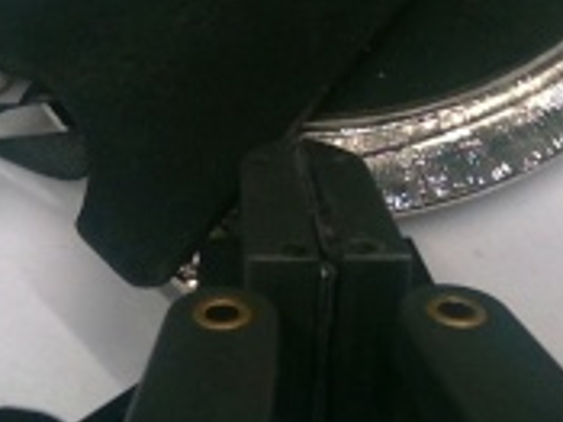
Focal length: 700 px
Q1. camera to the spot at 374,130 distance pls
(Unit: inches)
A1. 3.9 inches

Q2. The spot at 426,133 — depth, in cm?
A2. 9.9 centimetres

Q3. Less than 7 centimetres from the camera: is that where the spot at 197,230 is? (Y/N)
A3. N

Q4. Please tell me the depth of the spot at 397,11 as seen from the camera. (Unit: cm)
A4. 11.1 centimetres

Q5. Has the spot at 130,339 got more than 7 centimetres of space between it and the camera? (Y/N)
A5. Y

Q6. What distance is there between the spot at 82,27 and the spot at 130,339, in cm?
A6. 5.3 centimetres

